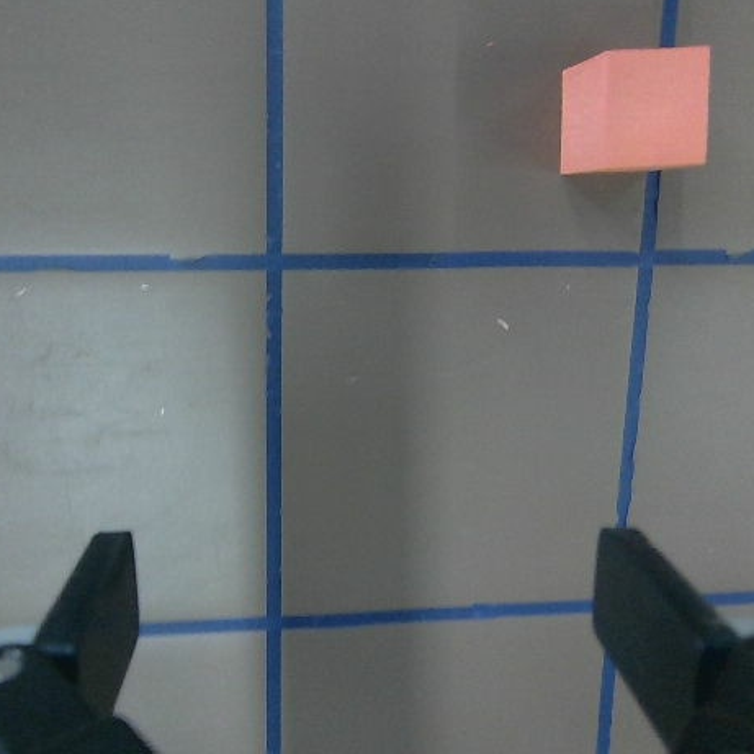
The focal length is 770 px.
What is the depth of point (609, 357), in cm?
50.2
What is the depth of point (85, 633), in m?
0.113
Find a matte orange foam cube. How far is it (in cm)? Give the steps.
Pixel: (635, 103)
Endpoints: (564, 113), (707, 106)
Apparent size = √((707 - 564)² + (113 - 106)²) = 143 px
Physical size ≈ 7.6 cm
Distance from the camera = focal length · physical size / apparent size = 770 · 7.6 / 143 = 40.9 cm
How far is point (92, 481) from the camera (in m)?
0.488
